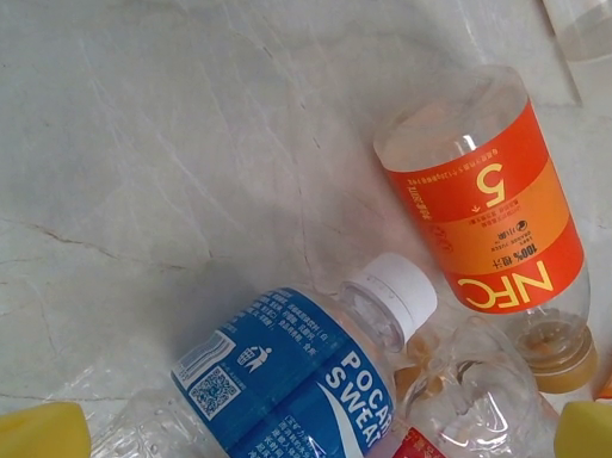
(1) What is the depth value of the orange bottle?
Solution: 15.9 centimetres
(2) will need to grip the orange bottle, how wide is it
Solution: 5.4 centimetres
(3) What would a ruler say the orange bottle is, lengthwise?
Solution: 16.0 centimetres
